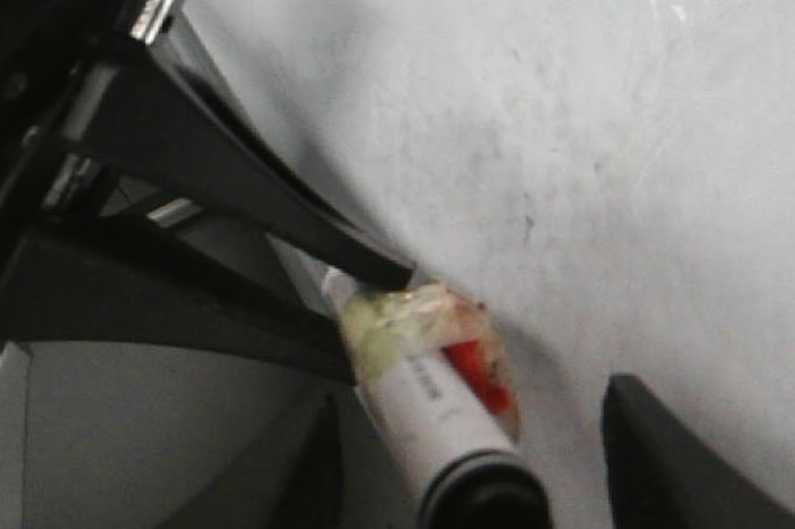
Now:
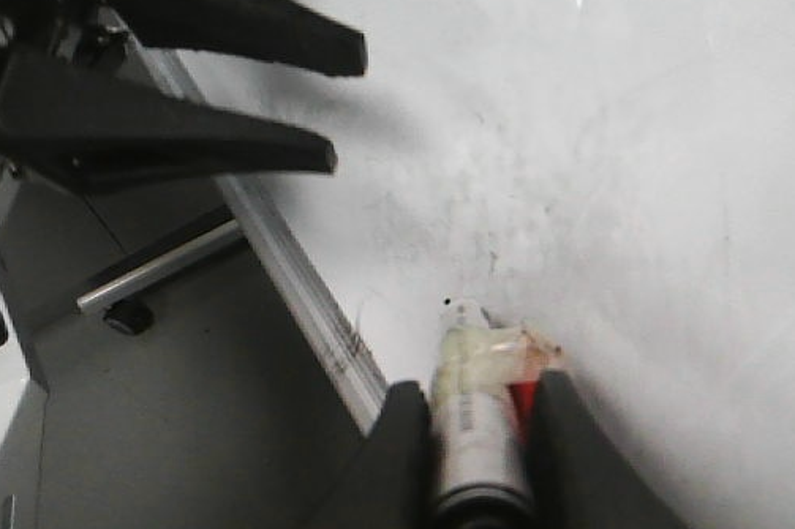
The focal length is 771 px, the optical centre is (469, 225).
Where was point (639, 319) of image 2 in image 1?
[712, 304]
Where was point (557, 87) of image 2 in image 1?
[614, 16]
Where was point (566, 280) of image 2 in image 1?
[619, 253]
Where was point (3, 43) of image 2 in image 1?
out of view
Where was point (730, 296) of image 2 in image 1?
out of view
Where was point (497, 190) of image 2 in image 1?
[535, 142]
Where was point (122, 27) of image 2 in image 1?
out of view
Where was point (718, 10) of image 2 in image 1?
out of view
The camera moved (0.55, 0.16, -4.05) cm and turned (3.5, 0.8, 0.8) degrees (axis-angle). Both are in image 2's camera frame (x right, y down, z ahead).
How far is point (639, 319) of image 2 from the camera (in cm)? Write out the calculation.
In image 1: (712, 304)
Lens distortion: small
Corrected for the turn = (712, 304) rotated by (-3.5, -0.8, -0.8) degrees = (704, 348)
Shift in x = 704 - 639 = 65 px
Pixels from centre = 704 - 469 = 235 px
Depth = (focal length * move right - pixels from centre * move ahead) / shift = (771 * 0.55 - 235 * (-4.05)) / 65 = (424.05 - (-951.75)) / 65 = 1375.8 / 65 = 21.2 cm
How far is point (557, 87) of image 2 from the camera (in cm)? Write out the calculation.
In image 1: (614, 16)
Lens distortion: small
Corrected for the turn = (614, 16) rotated by (-3.5, -0.8, -0.8) degrees = (598, 64)
Shift in x = 598 - 557 = 41 px
Pixels from centre = 598 - 469 = 129 px
Depth = (focal length * move right - pixels from centre * move ahead) / shift = (771 * 0.55 - 129 * (-4.05)) / 41 = (424.05 - (-522.45)) / 41 = 946.5 / 41 = 23.1 cm
